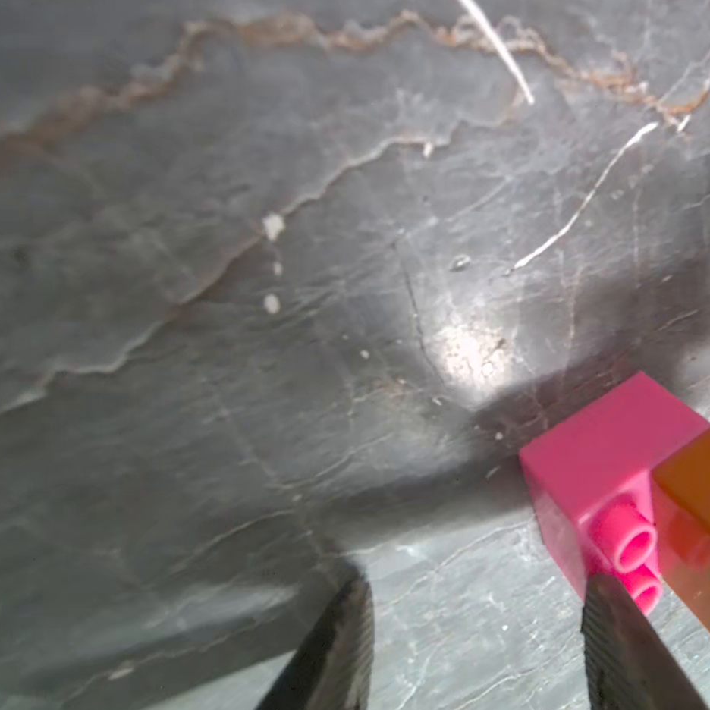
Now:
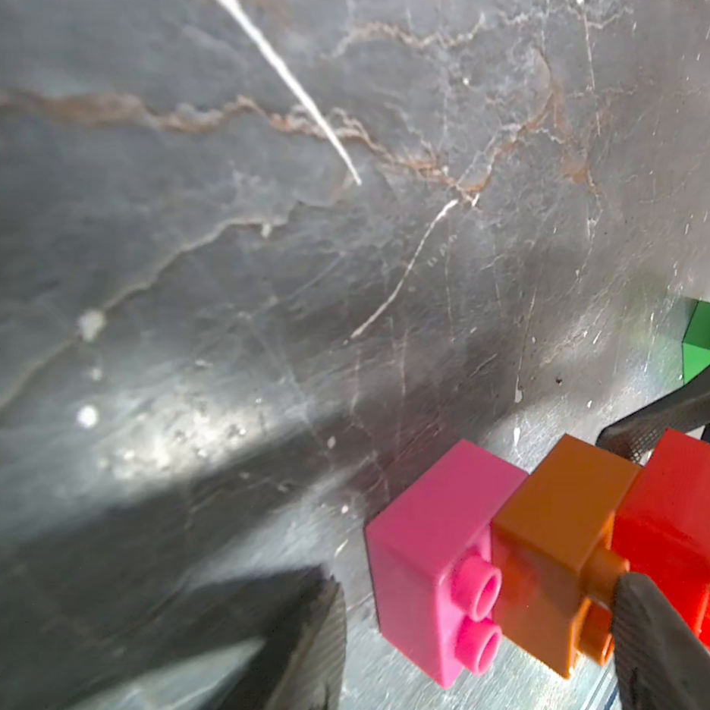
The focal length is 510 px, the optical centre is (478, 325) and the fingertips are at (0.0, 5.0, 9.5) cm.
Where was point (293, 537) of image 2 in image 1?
[446, 448]
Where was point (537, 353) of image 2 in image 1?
out of view
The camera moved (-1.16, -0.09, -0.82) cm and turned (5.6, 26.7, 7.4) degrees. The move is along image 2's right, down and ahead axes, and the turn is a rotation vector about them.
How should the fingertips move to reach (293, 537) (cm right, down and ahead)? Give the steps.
Same point in image 1: (446, 448)
Lens distortion: small
Corrected for the turn = (446, 448) rotated by (-5.6, -26.7, -7.4) degrees = (199, 547)
Parallax in x = 199 - 293 = -94 px
Pixels from centre = 199 - 478 = -279 px
Depth = (focal length × move right - pixels from centre × move ahead) / parallax = (510 × (-1.16) - (-279) × (-0.82)) / (-94) = (-591.6 - 228.78) / (-94) = -820.38 / (-94) = 8.7 cm
Right of the camera ≈ -3.2 cm
Down from the camera ≈ 3.4 cm
From the fingertips = (right, down, depth) - fingertips = (-3.2, 3.4, 8.7) - (0.0, 5.0, 9.5) = (-3.2, -1.6, -0.8) cm
Is that point where the fingertips would close? no
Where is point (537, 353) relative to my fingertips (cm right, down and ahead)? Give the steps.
Same point in image 1: out of view, so can't triangulate
Depth ≈ 14.5 cm
Right of the camera = (x - centre x) × depth / focal length = (537 - 478) × 14.5 / 510 = 1.7 cm
Down from the camera = (y - centre y) × depth / focal length = (353 - 325) × 14.5 / 510 = 0.8 cm
From the fingertips = (right, down, depth) - fingertips = (1.7, 0.8, 14.5) - (0.0, 5.0, 9.5) = (1.7, -4.2, 5.0) cm
Is that point where the fingertips would close? no
